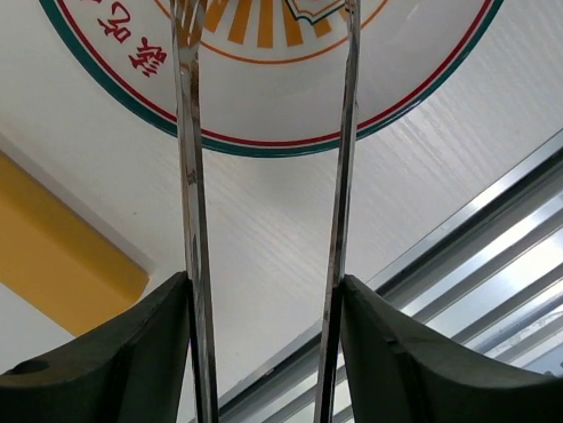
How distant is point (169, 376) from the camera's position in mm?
114

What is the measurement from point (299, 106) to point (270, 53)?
0.028 m

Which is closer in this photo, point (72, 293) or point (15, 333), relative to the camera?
point (72, 293)

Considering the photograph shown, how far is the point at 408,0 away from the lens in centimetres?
19.3

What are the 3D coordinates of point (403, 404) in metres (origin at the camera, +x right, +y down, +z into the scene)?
(0.023, 0.036, 0.082)

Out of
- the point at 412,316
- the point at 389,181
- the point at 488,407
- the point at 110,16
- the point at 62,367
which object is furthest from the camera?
the point at 412,316

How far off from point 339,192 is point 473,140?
7.1cm

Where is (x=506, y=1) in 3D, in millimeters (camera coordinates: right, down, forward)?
(99, -93, 200)

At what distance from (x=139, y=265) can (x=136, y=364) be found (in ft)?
0.590

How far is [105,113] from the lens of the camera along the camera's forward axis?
0.733ft

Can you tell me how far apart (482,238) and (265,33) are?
0.159 m

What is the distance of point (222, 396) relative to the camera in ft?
0.987

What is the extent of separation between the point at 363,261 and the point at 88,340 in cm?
18.4

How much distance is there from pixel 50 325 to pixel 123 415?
23.3cm

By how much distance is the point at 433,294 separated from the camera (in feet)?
0.854

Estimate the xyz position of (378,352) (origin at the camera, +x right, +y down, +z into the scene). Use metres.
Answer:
(0.022, 0.032, 0.100)

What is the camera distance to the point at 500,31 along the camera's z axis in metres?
0.205

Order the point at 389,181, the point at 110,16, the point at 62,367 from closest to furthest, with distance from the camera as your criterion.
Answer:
the point at 62,367 < the point at 110,16 < the point at 389,181

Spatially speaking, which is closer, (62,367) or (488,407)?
(488,407)

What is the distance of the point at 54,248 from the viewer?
22.6 centimetres

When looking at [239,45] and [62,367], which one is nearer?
[62,367]

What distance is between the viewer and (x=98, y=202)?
0.242 metres

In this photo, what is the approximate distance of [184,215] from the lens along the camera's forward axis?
24.1 centimetres
